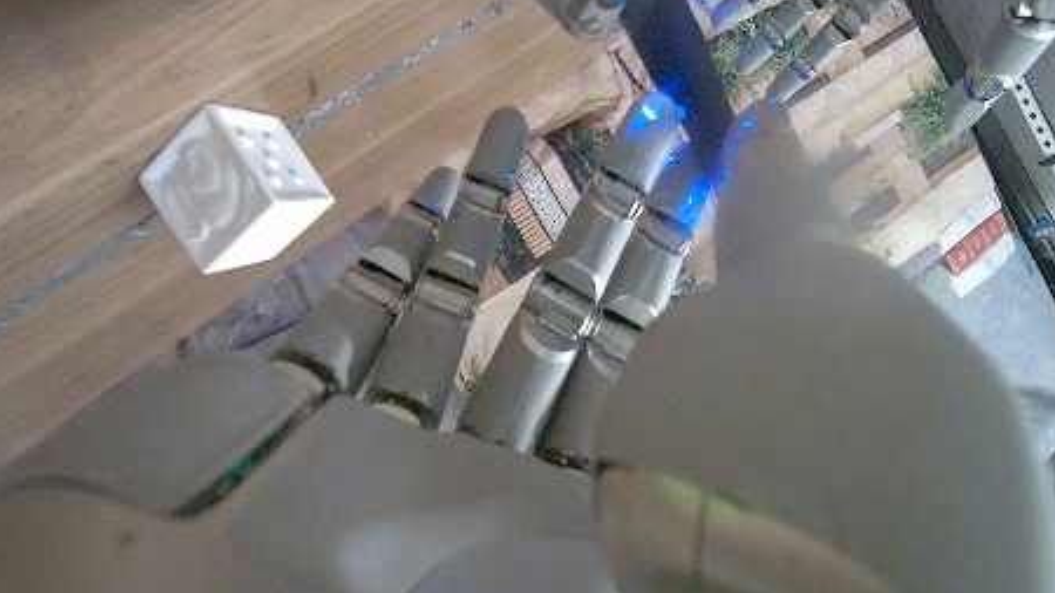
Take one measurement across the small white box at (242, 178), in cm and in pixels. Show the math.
Physical size ≈ 7.2 cm
Endpoints: (172, 229), (296, 140)
Size in the image = √((296 − 172)² + (229 − 140)²) = 153 px
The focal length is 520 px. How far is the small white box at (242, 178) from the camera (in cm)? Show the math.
Distance from the camera = focal length × physical size / size in the image = 520 × 7.2 / 153 = 24.5 cm
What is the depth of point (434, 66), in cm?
36.1
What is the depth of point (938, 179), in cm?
75.4
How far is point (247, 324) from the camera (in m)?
0.534
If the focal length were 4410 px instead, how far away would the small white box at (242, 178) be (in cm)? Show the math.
Distance from the camera = focal length × physical size / size in the image = 4410 × 7.2 / 153 = 207.5 cm
